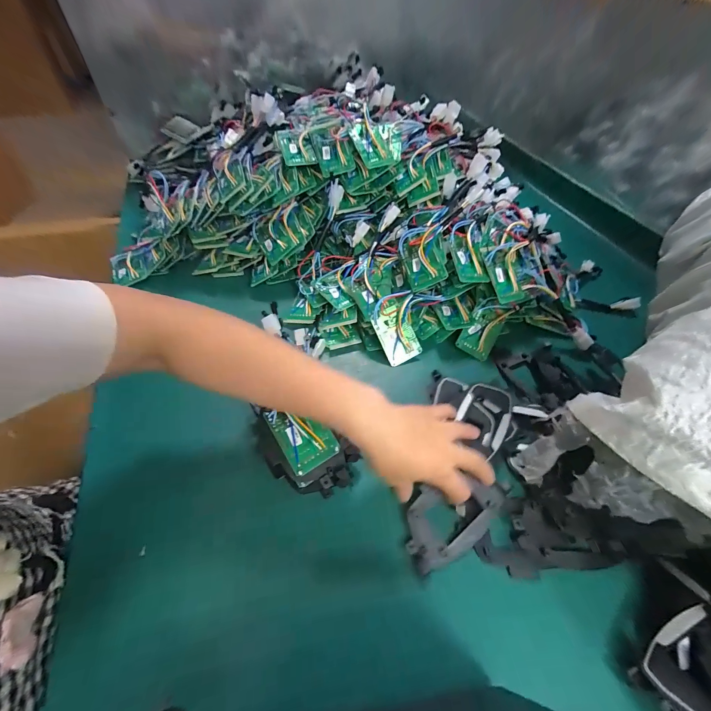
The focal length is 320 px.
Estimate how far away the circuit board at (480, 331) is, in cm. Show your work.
Opposite edges: (499, 305), (470, 356)
True size ≈ 8.4 cm
Apparent size = sqrt((499 - 470)^2 + (356 - 305)^2) = 59 px
Distance = focal length * true size / apparent size = 320 * 8.4 / 59 = 45.6 cm
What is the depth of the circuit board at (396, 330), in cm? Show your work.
Opposite edges: (388, 296), (403, 364)
True size ≈ 9.5 cm
Apparent size = sqrt((403 - 388)^2 + (364 - 296)^2) = 70 px
Distance = focal length * true size / apparent size = 320 * 9.5 / 70 = 43.4 cm
